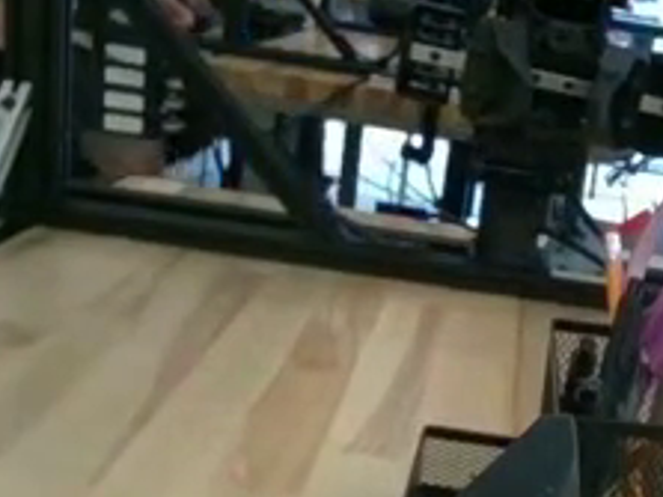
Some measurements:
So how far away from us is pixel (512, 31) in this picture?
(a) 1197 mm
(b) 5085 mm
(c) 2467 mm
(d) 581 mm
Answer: d
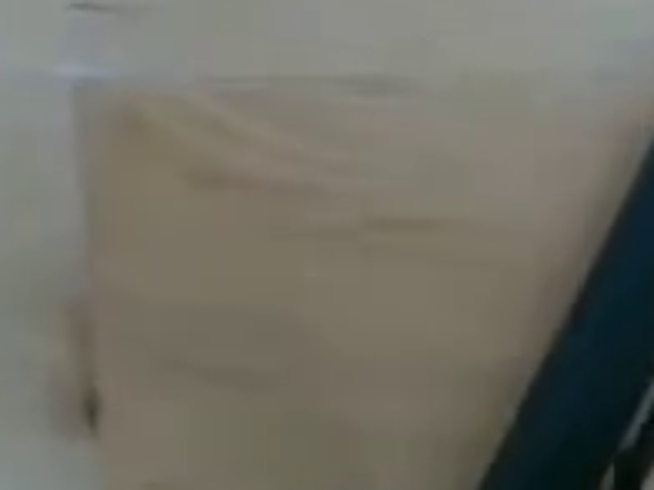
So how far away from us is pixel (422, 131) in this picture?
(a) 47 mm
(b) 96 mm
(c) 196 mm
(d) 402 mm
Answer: b
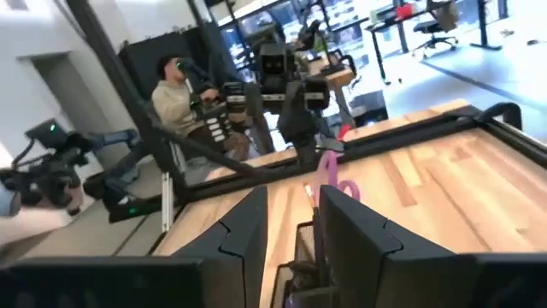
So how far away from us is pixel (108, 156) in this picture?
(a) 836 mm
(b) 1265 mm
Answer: a
